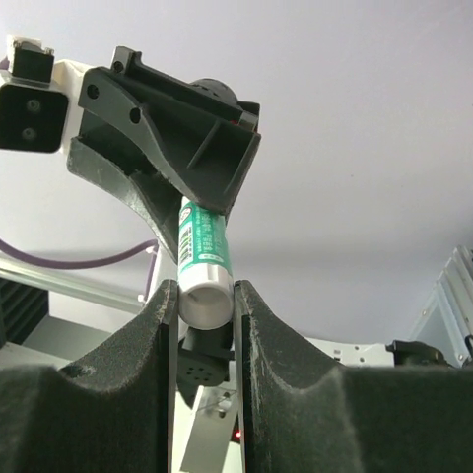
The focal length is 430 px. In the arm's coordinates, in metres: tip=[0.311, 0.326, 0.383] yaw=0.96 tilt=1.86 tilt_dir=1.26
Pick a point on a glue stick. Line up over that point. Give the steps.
Glue stick: pixel (205, 273)
Going straight down, the gripper lands at: (208, 318)
Offset right in the image ≈ 0.010 m
Offset up in the image ≈ -0.015 m (measured parallel to the ground, though from here the point appears above the landing spot)
Image right, in the arm's axes = (cos(yaw), sin(yaw)) = (cos(0.96), sin(0.96)) = (0.574, 0.819)
Image up, in the arm's axes = (-sin(yaw), cos(yaw)) = (-0.819, 0.574)
Move = offset right × image right + offset up × image up = 0.010 × (0.574, 0.819) + (-0.015) × (-0.819, 0.574) = (0.018, 0.000) m
New position = tip + move = (0.311, 0.326) + (0.018, 0.000) = (0.329, 0.326) m
Length of the move = √(0.018² + 0.000²) = 0.018 m
Lined up before moving (within 0.02 m)? 0.018 < 0.02, so yes
